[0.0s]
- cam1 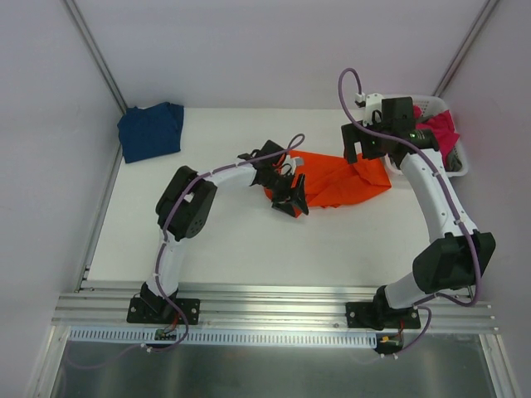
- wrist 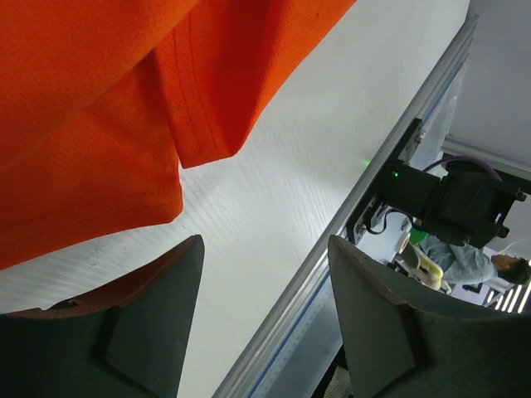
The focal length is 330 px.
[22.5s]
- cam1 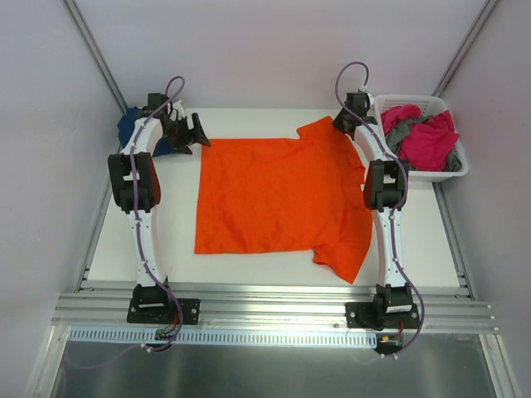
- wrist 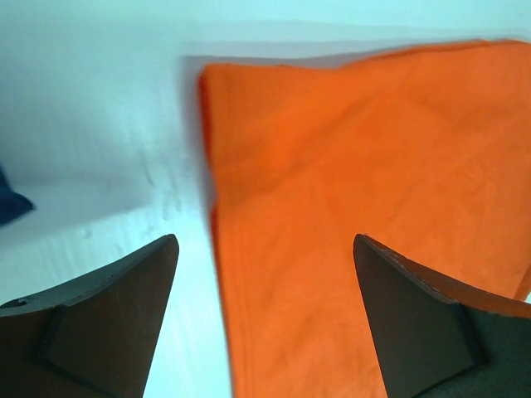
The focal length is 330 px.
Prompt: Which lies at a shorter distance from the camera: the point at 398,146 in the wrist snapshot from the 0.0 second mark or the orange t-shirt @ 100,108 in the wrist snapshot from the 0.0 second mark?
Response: orange t-shirt @ 100,108 in the wrist snapshot from the 0.0 second mark

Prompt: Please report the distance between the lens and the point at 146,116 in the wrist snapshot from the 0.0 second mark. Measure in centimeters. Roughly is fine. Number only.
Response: 12

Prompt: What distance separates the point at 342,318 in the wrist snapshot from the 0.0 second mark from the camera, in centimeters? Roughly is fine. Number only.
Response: 12

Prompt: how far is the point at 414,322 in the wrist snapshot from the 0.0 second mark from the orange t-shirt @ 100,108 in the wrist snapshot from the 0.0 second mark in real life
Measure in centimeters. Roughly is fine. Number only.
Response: 11

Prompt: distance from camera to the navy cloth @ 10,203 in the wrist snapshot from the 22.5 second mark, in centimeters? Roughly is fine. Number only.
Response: 12

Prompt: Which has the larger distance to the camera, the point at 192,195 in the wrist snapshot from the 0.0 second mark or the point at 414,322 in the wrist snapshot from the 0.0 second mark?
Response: point at 192,195 in the wrist snapshot from the 0.0 second mark

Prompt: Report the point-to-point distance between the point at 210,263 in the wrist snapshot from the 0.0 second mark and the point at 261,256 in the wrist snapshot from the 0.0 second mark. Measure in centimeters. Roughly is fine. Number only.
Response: 7

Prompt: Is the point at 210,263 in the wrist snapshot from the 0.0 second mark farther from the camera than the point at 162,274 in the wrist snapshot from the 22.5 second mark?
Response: yes

